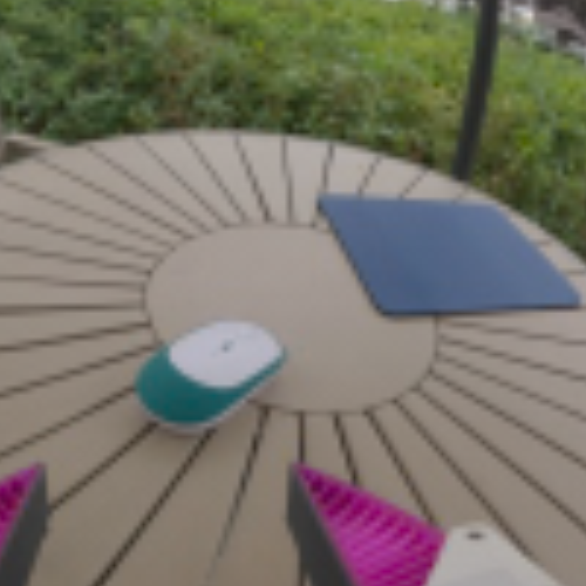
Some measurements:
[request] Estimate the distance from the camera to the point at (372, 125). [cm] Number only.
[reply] 165.6
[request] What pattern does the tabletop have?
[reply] Dark lines radiate outward from a plain rounded centre.
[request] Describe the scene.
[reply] A teal and white computer mouse and a flat blue mat rest on a round beige outdoor table. Green plants grow behind it, and a dark pole stands near the far edge. Magenta and dark grey gripper fingers show at the bottom of the view.
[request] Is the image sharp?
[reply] No, the whole image looks soft and blurry.
